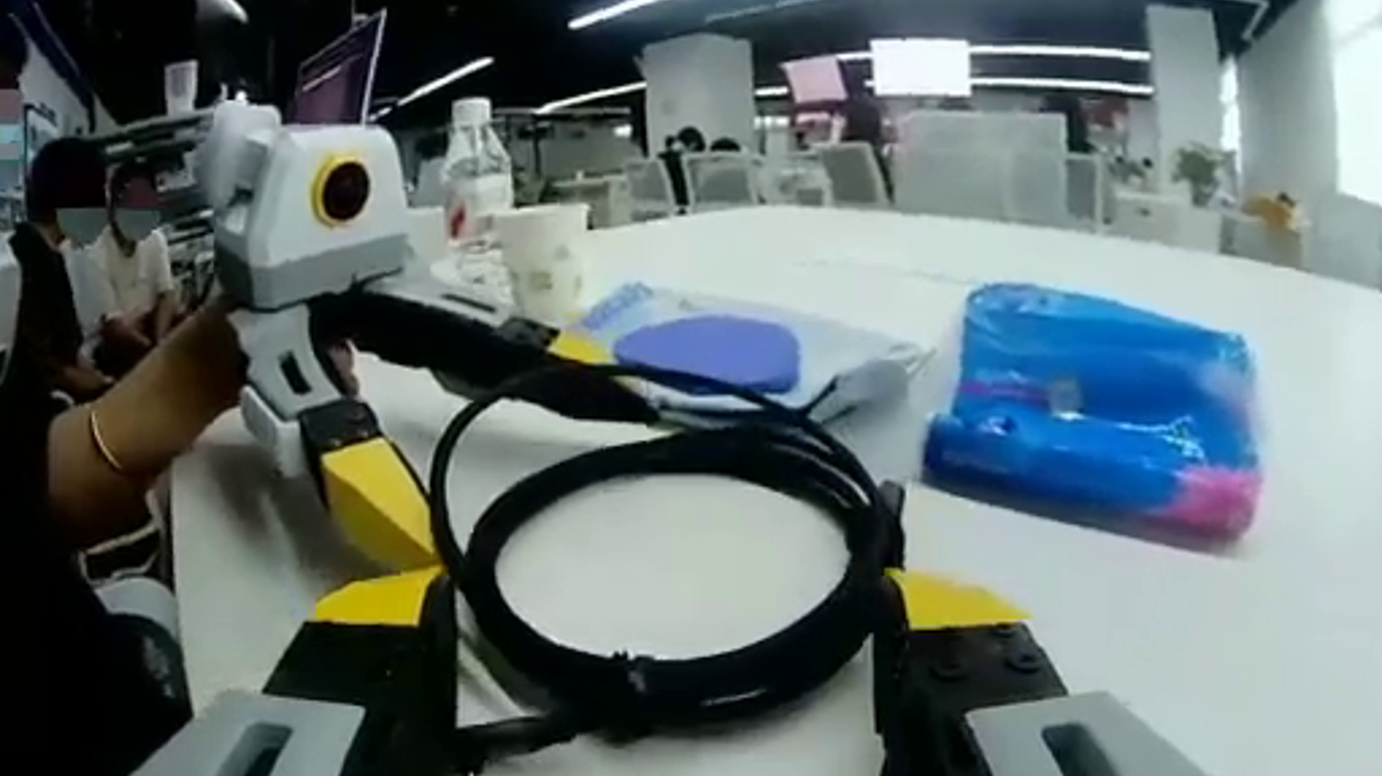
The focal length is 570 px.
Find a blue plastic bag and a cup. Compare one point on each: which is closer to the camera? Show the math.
Blue plastic bag: at (1099, 409), depth ~ 16.4 cm
Cup: at (539, 236), depth ~ 38.3 cm
Depths: 16.4 < 38.3
Closer to the camera: blue plastic bag
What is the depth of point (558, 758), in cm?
9.4
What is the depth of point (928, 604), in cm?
8.6
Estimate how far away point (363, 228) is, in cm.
20.2
